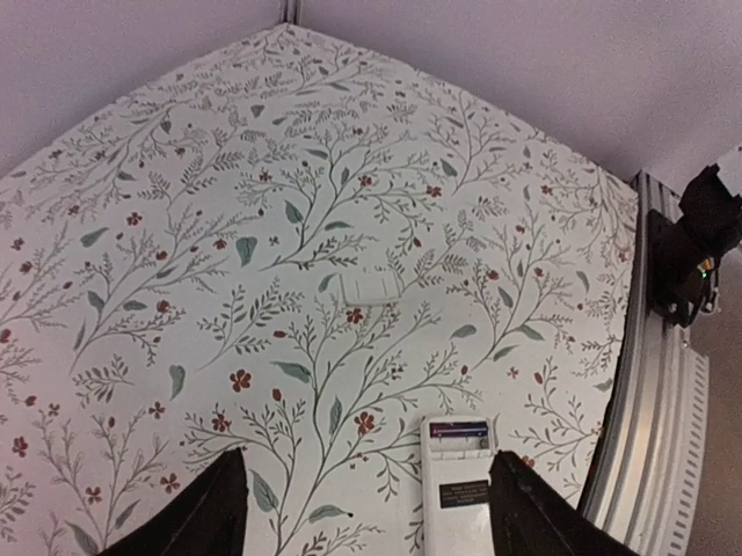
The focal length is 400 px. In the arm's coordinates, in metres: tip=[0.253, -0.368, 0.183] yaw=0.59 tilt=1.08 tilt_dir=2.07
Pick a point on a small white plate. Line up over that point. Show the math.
Small white plate: at (371, 286)
Going straight down, the gripper lands at: (326, 502)
Gap right in the picture: about 0.032 m
Gap up in the picture: about 0.175 m
Picture right, in the arm's axes = (cos(yaw), sin(yaw)) = (cos(0.59), sin(0.59)) = (0.831, 0.556)
Picture up, in the arm's axes = (-sin(yaw), cos(yaw)) = (-0.556, 0.831)
Move = gap right * picture right + gap up * picture up = 0.032 * (0.831, 0.556) + 0.175 * (-0.556, 0.831) = (-0.071, 0.163) m
New position = tip + move = (0.253, -0.368) + (-0.071, 0.163) = (0.182, -0.205) m
Distance to move = sqrt((-0.071)^2 + 0.163^2) = 0.178 m
Lined up already (within 0.02 m)? 0.178 >= 0.02, so no
